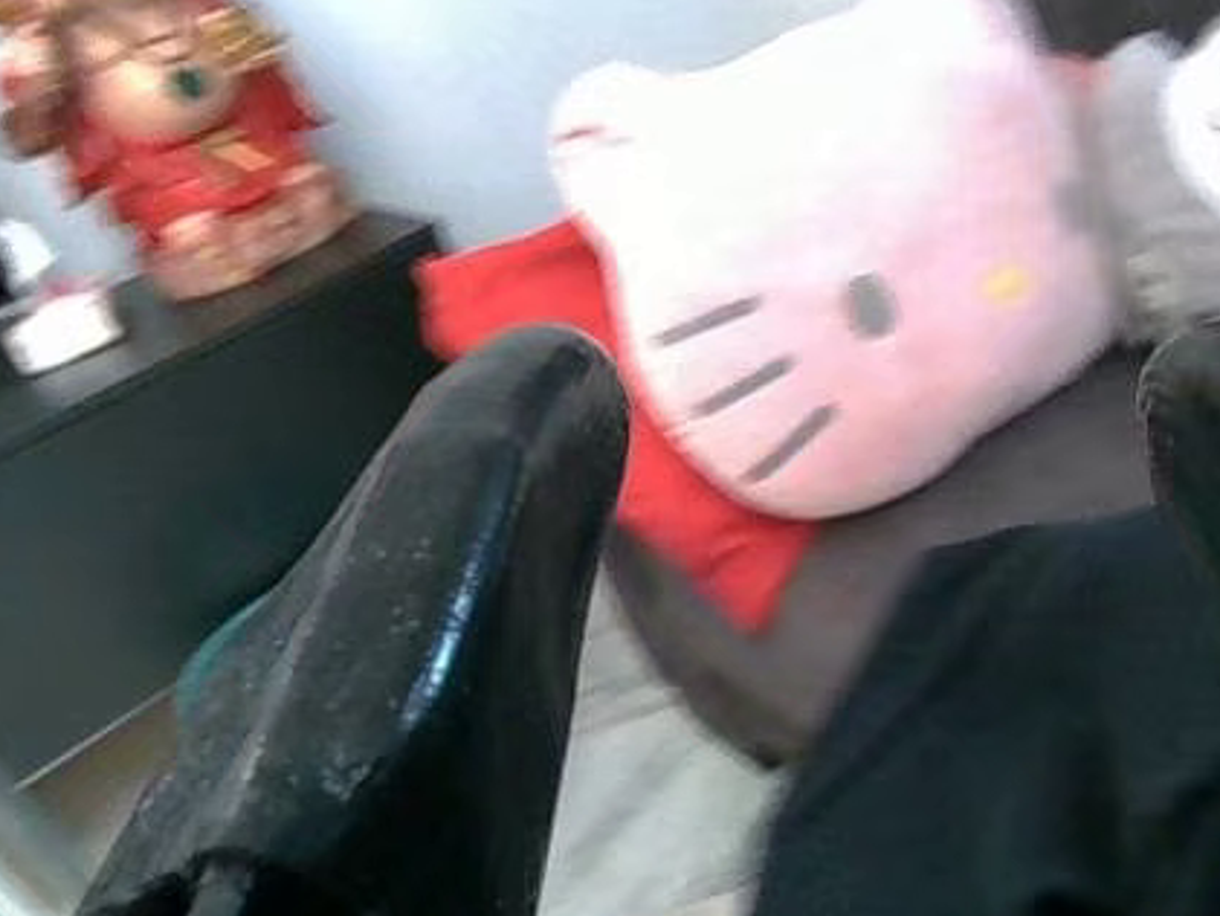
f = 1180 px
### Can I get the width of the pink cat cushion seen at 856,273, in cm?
about 34.3 centimetres

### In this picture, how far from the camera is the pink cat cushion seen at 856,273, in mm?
about 746 millimetres

